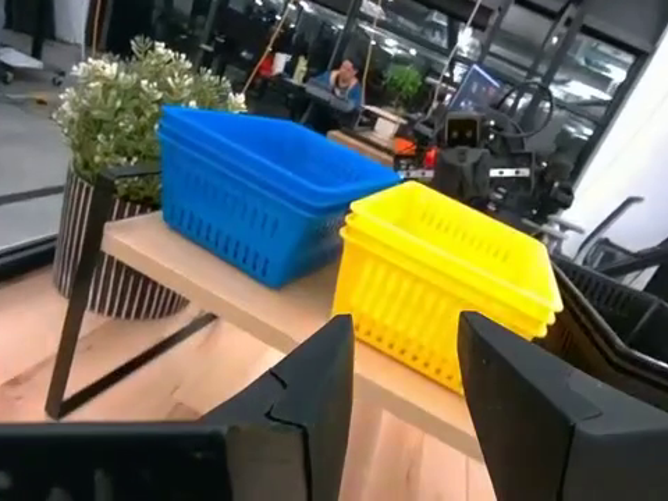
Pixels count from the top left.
[request] Measure the point at x=483, y=344 to the point at x=171, y=384, straight line. Measure in cm. Answer in a sentence.
[reply] The real-world distance between the point at x=483, y=344 and the point at x=171, y=384 is approximately 36.4 centimeters.
[request] What's the range from the camera to the point at x=483, y=344, in cm? Answer in a sentence.
[reply] The range from the camera to the point at x=483, y=344 is 8.6 centimeters.
[request] What's the camera depth reading for the point at x=363, y=48, in cm? Answer in a sentence.
[reply] The point at x=363, y=48 appears at a camera distance of 425.9 centimeters.
[request] does the point at x=171, y=384 sit further than 60 centimeters away from the lens
True or false?
[reply] false
[request] Depth-wise, the point at x=195, y=102 or the point at x=575, y=63: which comes first? Answer in a sentence.
[reply] Comparing how far the point at x=195, y=102 and the point at x=575, y=63 are from the camera, the nearer is the point at x=195, y=102.
[request] Work out how far the point at x=195, y=102 is from the point at x=363, y=48. Measure in cm. Answer in a sentence.
[reply] A straight line from the point at x=195, y=102 to the point at x=363, y=48 would be 429.5 centimeters long.
[request] how far is it the point at x=425, y=386 to the point at x=575, y=63
Measure in cm. Answer in a sentence.
[reply] The vector from the point at x=425, y=386 to the point at x=575, y=63 has a length of 522.7 centimeters.
[request] Determine whether the point at x=425, y=386 is positioned farther from the camera than the point at x=587, y=124. True or false?
[reply] false
